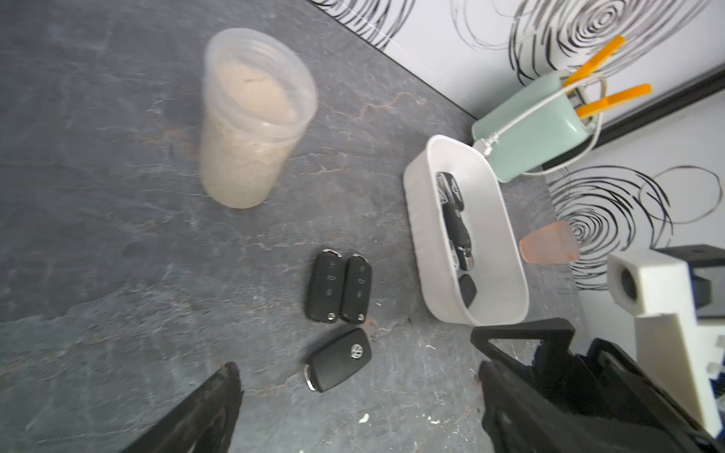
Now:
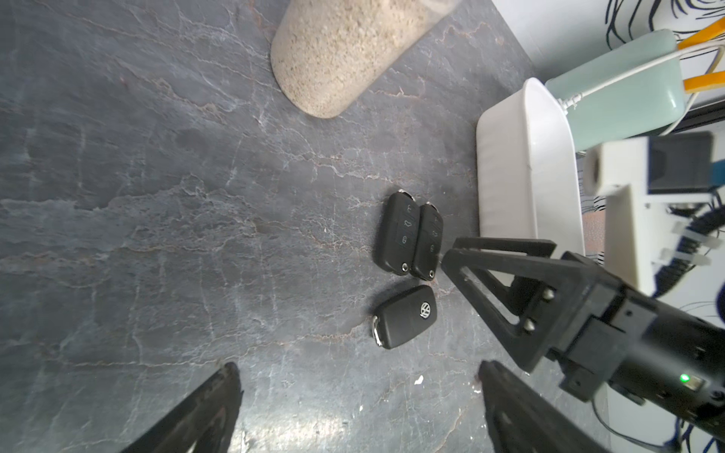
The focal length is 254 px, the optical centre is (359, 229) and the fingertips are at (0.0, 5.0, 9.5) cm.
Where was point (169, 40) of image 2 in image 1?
[116, 183]
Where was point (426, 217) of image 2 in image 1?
[352, 268]
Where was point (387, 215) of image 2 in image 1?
[314, 274]
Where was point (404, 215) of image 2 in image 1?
[328, 271]
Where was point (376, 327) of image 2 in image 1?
[308, 374]
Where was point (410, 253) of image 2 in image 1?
[337, 303]
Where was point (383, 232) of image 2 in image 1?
[310, 288]
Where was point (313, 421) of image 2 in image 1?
out of view
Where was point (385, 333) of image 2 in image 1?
[316, 379]
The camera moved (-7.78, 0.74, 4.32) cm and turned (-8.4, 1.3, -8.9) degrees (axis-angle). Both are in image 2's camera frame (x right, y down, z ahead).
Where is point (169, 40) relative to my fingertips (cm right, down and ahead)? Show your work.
Same point in image 1: (116, 183)
Lens distortion: small
Corrected for the turn = (116, 183) rotated by (8.4, -1.3, 8.9) degrees = (106, 101)
Shift in x = 106 − 169 = -63 px
Pixels from centre = 106 − 359 = -253 px
Depth = (focal length × move right − pixels from centre × move ahead) ÷ shift = (254 × (-7.78) − (-253) × 4.32) ÷ (-63) = (-1976.12 − (-1092.96)) ÷ (-63) = -883.16 ÷ (-63) = 14.0 cm
Right of the camera ≈ -10.5 cm
Down from the camera ≈ -9.8 cm
Offset = (right, down, depth) − fingertips = (-10.5, -9.8, 14.0) − (0.0, 5.0, 9.5) = (-10.5, -14.8, 4.5) cm
If I closed now, would that point be between the fingertips? no
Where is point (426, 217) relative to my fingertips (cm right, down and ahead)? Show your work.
Same point in image 1: (352, 268)
Lens distortion: small
Corrected for the turn = (352, 268) rotated by (8.4, -1.3, 8.9) degrees = (343, 229)
Shift in x = 343 − 426 = -83 px
Pixels from centre = 343 − 359 = -16 px
Depth = (focal length × move right − pixels from centre × move ahead) ÷ shift = (254 × (-7.78) − (-16) × 4.32) ÷ (-83) = (-1976.12 − (-69.12)) ÷ (-83) = -1907 ÷ (-83) = 23.0 cm
Right of the camera = (x − centre x) × depth ÷ focal length = (426 − 359) × 23.0 ÷ 254 = 6.1 cm
Down from the camera = (y − centre y) × depth ÷ focal length = (217 − 229) × 23.0 ÷ 254 = -1.1 cm
Offset = (right, down, depth) − fingertips = (6.1, -1.1, 23.0) − (0.0, 5.0, 9.5) = (6.1, -6.1, 13.5) cm
If I closed now, would that point be between the fingertips? no
